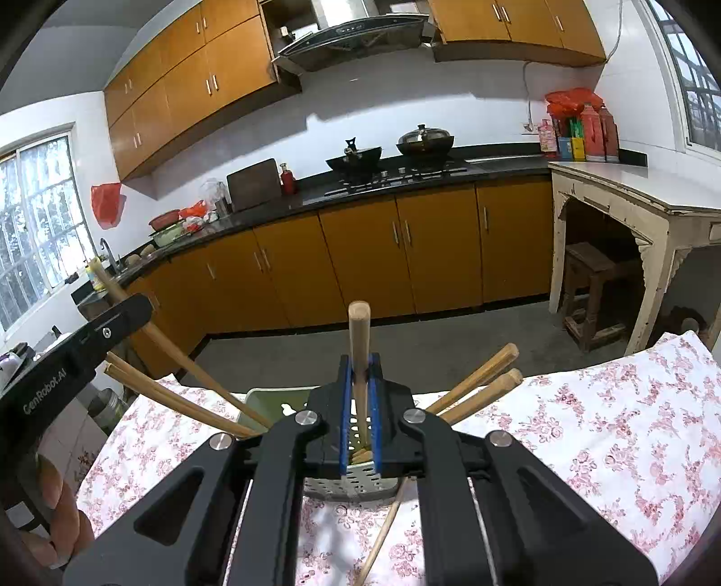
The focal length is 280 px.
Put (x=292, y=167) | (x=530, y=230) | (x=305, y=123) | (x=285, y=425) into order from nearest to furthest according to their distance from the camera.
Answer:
(x=285, y=425) → (x=530, y=230) → (x=305, y=123) → (x=292, y=167)

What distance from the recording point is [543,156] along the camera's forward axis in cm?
132.6

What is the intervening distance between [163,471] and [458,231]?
1.36m

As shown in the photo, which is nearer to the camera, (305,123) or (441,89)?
(441,89)

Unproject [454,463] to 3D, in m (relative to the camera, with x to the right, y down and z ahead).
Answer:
(0.024, 0.043, 0.058)

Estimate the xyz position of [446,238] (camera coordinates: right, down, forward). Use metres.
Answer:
(0.412, -0.259, 1.269)

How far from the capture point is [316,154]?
1660 millimetres

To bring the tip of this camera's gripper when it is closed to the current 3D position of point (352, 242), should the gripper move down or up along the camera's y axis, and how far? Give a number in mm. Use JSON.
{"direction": "up", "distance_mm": 282}

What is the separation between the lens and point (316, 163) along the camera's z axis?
169.4 cm

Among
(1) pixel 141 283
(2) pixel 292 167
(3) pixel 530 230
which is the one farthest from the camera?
(2) pixel 292 167

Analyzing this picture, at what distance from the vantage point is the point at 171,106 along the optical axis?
1.21 metres

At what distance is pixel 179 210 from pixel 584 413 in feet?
8.31

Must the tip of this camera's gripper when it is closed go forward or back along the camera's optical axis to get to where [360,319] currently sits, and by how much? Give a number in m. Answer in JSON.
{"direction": "back", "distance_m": 0.035}

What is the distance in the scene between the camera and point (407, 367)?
1260 millimetres

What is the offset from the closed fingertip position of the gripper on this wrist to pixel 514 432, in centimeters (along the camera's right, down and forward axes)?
(19.0, 13.5, 14.4)

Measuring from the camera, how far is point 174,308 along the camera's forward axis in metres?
1.57

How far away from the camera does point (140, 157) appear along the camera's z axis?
1421 mm

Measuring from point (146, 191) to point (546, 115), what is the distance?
323.4 centimetres

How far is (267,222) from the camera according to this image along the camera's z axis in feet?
4.43

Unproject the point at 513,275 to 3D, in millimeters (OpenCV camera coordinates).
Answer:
(807, -94, 1306)

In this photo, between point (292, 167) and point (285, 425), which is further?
point (292, 167)

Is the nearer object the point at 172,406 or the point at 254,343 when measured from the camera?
the point at 172,406

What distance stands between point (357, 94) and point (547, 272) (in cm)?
154.5

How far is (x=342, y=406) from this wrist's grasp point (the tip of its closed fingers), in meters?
0.04

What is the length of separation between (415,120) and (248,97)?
1.02 m

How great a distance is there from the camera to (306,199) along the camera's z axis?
1.43 metres

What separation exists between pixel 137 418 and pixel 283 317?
125.5cm
